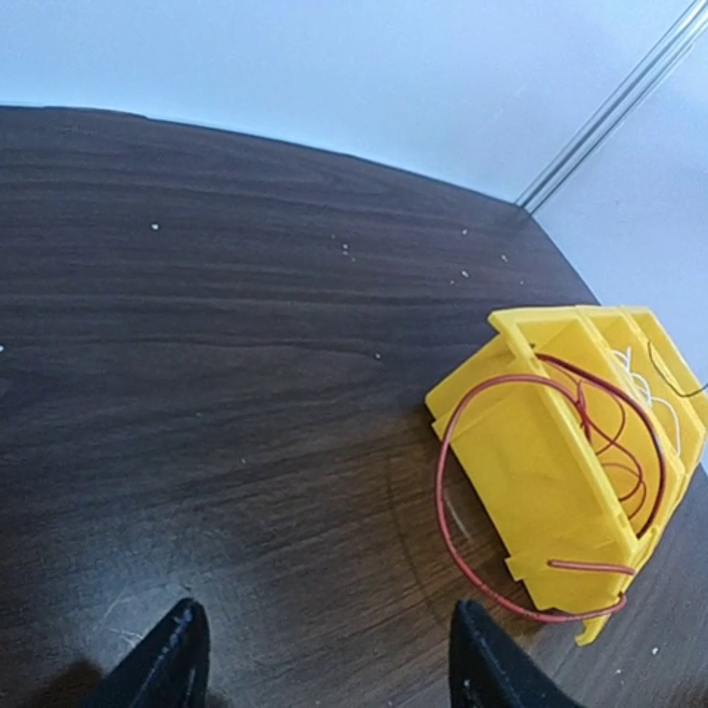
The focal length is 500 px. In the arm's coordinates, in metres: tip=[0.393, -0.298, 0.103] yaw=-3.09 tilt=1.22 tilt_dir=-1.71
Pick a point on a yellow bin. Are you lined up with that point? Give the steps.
Yellow bin: at (552, 493)
Spot straight below the gripper: (207, 668)
Gap right in the image: about 0.151 m
Gap up in the image: about 0.086 m
Image right, in the arm's axes = (cos(yaw), sin(yaw)) = (cos(-3.09), sin(-3.09)) = (-0.999, -0.052)
Image up, in the arm's axes = (-sin(yaw), cos(yaw)) = (0.052, -0.999)
Move = gap right * image right + gap up * image up = 0.151 * (-0.999, -0.052) + 0.086 * (0.052, -0.999) = (-0.146, -0.094) m
New position = tip + move = (0.393, -0.298) + (-0.146, -0.094) = (0.247, -0.392) m
Distance to move = sqrt((-0.146)^2 + (-0.094)^2) = 0.174 m
Lined up (within 0.02 m)? 0.174 >= 0.02, so no
